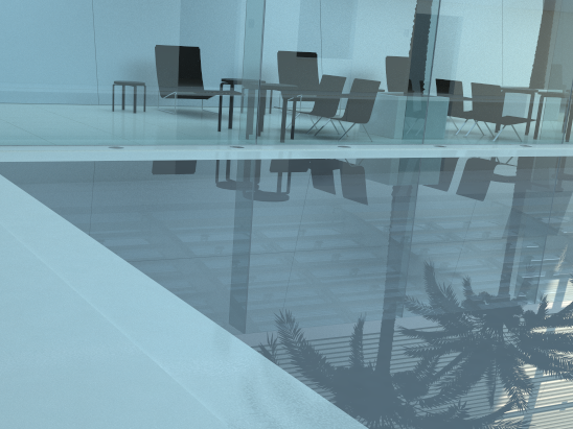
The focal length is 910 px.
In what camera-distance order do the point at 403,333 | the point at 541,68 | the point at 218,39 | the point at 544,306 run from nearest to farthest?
the point at 403,333 → the point at 544,306 → the point at 218,39 → the point at 541,68

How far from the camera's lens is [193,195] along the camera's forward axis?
28.9 feet

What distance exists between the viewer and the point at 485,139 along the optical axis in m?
14.8

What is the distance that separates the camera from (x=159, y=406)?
3603 millimetres

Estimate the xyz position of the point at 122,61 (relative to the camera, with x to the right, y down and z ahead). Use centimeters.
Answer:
(-205, -189, 1167)

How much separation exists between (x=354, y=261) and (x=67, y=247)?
203 centimetres

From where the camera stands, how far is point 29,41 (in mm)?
11067

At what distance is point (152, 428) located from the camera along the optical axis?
11.1 ft

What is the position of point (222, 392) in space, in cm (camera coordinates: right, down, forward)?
(-28, 77, 386)

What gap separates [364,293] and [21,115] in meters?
6.79

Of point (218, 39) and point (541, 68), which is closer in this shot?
point (218, 39)

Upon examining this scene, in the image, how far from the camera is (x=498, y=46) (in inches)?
573

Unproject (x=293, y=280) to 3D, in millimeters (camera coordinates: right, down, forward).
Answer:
(44, 429, 5922)

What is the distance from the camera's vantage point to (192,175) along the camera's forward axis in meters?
10.0

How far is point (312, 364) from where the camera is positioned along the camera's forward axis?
436cm

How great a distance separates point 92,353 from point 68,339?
0.75ft

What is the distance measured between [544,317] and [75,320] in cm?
274

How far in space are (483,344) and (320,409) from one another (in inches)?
55.0

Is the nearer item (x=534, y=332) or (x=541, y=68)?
(x=534, y=332)

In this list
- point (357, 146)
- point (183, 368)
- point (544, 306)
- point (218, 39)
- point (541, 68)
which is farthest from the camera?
point (541, 68)

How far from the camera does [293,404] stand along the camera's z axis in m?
3.82

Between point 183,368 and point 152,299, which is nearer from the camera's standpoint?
point 183,368

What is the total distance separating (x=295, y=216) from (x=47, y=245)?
250cm
